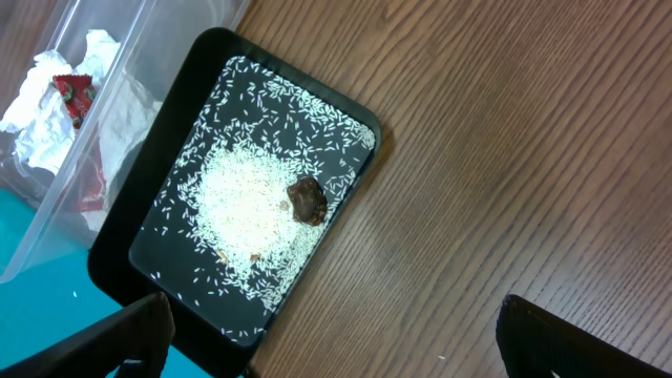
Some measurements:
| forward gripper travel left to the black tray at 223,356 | 0.16 metres |
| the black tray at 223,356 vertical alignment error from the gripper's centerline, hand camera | Down 0.21 metres |
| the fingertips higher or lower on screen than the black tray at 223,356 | Higher |
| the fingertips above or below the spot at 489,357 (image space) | Above |
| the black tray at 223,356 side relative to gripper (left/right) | Left |
